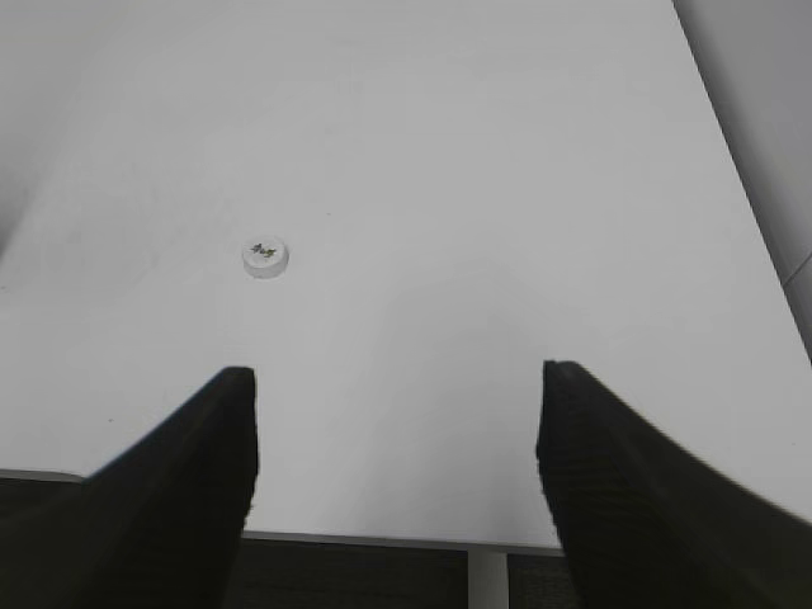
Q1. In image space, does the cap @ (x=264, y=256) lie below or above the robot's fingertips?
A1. In the picture, the cap @ (x=264, y=256) is above the robot's fingertips.

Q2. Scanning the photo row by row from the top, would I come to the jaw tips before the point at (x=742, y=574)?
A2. Yes.

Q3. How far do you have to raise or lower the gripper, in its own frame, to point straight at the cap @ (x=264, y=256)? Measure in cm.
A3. Move the gripper 8.6 cm down.

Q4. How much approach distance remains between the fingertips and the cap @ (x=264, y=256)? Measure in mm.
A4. 294 mm along the approach axis.

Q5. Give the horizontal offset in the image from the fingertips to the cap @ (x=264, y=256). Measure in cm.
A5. That's 8.9 cm left.

